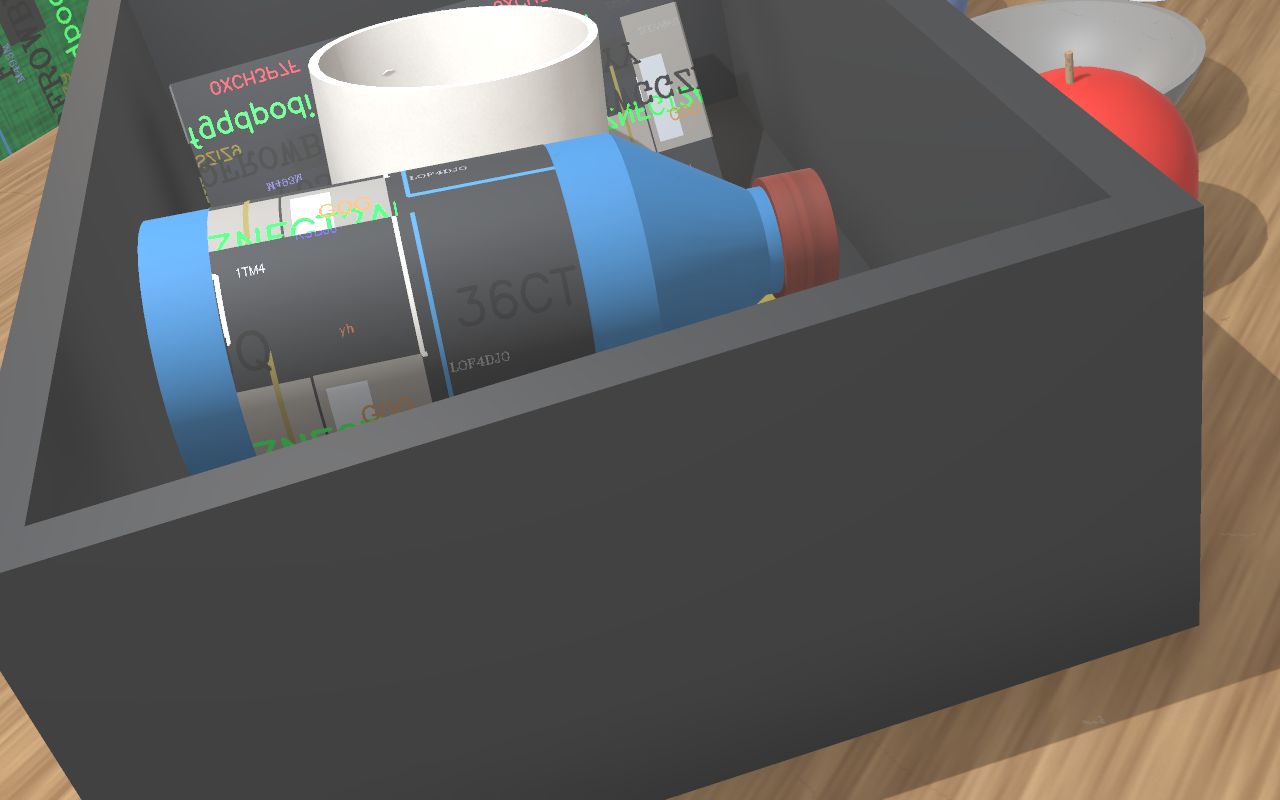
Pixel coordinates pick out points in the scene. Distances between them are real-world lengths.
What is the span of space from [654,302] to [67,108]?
26.0 cm

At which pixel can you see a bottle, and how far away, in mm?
(451, 283), 326 mm

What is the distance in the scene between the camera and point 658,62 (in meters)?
0.56

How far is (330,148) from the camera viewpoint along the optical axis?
18.34 inches

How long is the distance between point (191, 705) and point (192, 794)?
26 mm

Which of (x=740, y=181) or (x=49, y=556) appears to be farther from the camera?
(x=740, y=181)

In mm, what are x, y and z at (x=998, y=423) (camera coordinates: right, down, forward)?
(78, 5, 328)

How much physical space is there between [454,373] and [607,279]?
3.9 centimetres

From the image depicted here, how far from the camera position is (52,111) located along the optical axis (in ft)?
3.23

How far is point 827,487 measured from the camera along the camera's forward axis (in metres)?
0.33

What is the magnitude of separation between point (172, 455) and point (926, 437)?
0.23 m

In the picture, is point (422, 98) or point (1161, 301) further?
point (422, 98)

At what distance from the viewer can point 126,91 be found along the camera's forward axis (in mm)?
538

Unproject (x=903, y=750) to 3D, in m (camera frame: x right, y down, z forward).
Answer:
(0.064, 0.085, 0.366)

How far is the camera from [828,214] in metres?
0.35

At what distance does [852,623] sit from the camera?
35.1 centimetres

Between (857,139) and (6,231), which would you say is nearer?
(857,139)

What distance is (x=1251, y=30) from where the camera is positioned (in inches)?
24.96
